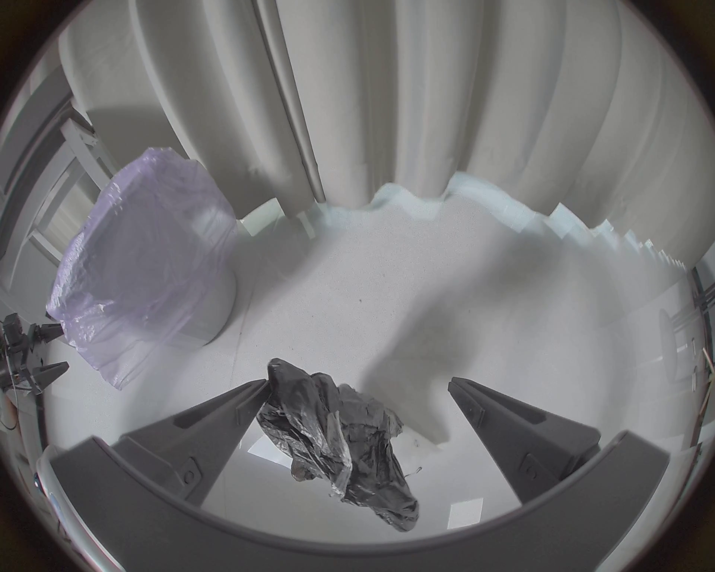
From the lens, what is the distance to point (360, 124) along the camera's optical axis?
211 millimetres

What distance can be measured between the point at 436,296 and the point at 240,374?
0.31 metres

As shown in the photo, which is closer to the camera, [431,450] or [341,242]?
[431,450]

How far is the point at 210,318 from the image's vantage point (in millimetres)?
243

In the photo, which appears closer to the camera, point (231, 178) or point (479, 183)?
point (231, 178)

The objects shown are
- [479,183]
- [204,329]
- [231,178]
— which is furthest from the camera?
[479,183]

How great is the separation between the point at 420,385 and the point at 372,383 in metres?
0.06

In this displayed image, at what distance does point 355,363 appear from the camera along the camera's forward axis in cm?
24.1

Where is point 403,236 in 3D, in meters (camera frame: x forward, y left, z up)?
(0.336, -0.085, 0.090)

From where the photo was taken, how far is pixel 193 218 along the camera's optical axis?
15.8cm

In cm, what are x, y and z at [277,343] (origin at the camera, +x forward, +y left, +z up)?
(26.3, 11.5, -8.3)

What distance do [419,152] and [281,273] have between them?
305 millimetres

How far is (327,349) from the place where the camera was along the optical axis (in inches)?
9.97

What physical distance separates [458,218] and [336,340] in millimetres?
328

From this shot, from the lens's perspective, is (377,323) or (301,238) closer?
(377,323)

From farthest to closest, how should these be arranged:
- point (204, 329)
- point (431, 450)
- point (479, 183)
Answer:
point (479, 183)
point (204, 329)
point (431, 450)

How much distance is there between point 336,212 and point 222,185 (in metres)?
0.23

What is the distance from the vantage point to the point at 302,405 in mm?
71

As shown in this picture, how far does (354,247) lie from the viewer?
1.095ft

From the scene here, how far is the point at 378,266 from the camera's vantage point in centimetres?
30.9

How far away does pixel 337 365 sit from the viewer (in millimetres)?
242

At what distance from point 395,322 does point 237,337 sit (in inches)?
9.68

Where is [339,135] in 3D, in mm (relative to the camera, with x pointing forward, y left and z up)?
(219, 23, 204)
